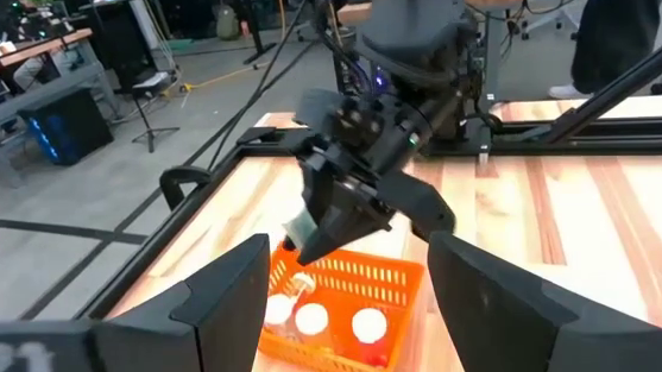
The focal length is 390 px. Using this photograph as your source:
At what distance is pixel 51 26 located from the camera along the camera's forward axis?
10.176 feet

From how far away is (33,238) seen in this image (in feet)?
7.186

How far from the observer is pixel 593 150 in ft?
1.749

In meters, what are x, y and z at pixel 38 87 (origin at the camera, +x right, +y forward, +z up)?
(-2.297, 2.904, 0.775)

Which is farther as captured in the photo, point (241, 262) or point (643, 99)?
point (643, 99)

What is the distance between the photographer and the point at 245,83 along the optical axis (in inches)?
152.24

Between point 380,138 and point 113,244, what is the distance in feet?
6.963

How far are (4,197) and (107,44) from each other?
5.161ft

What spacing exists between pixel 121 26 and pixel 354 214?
157.91 inches

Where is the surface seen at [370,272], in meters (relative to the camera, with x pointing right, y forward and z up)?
(0.038, 0.379, -0.085)

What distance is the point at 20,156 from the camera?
331.2 centimetres

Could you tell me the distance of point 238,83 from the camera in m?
3.908

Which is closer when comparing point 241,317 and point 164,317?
point 164,317

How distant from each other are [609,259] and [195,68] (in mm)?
4884

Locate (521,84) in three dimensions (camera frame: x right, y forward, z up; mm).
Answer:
(1272, 2602, 677)

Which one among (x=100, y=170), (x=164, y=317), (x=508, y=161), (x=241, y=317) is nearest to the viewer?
(x=164, y=317)

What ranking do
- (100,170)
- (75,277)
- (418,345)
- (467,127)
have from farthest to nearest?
1. (100,170)
2. (75,277)
3. (467,127)
4. (418,345)

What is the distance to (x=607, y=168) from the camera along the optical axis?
509 millimetres

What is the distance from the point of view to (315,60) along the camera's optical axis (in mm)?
4017

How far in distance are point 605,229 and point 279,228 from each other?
1.247ft

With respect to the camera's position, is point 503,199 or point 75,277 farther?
point 75,277

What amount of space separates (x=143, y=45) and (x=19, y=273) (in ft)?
8.418

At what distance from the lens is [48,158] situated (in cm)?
316.8
